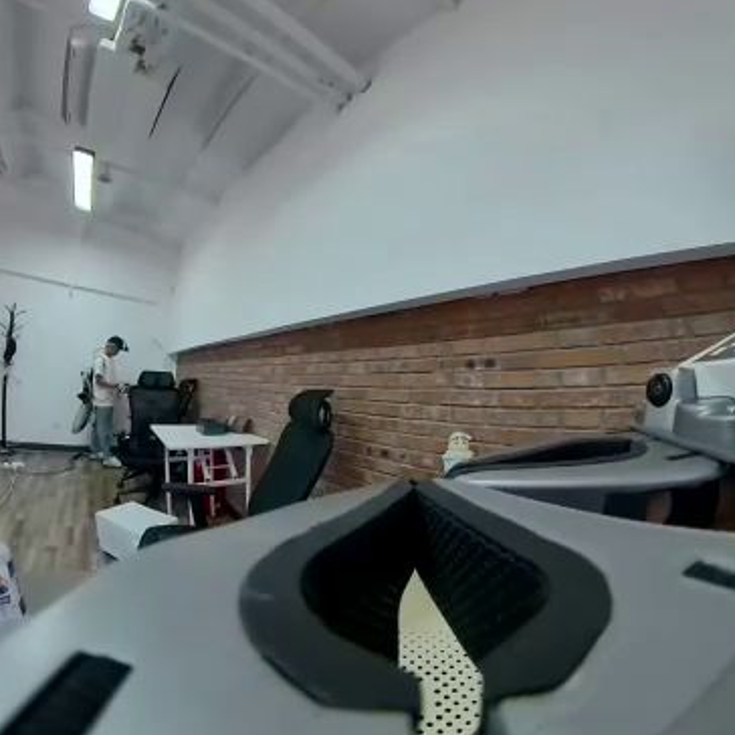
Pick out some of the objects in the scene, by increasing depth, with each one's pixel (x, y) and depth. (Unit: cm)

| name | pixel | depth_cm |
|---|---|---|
| black office chair | [303, 447] | 116.0 |
| white table | [184, 443] | 147.9 |
| black office chair | [154, 398] | 240.6 |

